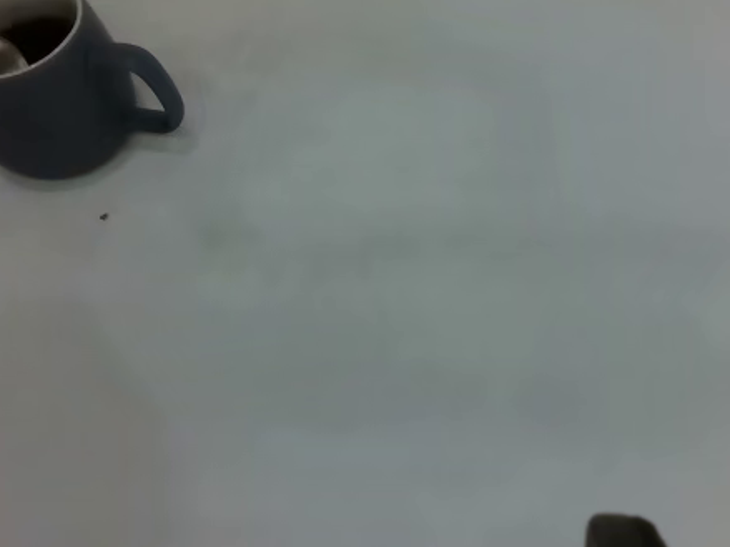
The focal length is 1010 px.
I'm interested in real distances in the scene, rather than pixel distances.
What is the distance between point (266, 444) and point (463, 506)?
10.3 cm

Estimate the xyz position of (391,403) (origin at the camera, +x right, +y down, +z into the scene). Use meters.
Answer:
(0.014, 0.067, 0.515)

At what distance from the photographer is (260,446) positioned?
0.507 m

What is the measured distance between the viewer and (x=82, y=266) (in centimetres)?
57.3

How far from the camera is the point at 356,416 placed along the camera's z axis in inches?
20.18

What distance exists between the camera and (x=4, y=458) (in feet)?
1.684

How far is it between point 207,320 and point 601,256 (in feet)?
0.716

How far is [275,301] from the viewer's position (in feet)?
1.815

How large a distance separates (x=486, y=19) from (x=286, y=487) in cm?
33.6

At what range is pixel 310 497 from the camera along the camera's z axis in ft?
1.611

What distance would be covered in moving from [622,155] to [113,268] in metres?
0.299

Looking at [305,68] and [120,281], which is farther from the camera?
[305,68]

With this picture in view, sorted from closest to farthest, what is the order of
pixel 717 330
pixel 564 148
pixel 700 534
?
pixel 700 534 < pixel 717 330 < pixel 564 148

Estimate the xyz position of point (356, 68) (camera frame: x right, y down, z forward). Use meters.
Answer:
(-0.005, -0.129, 0.642)

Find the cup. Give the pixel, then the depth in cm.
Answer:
[39,90], 54.4 cm

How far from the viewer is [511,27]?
65.3 centimetres

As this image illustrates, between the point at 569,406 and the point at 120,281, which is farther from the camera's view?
the point at 120,281

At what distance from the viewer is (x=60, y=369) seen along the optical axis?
0.539 meters
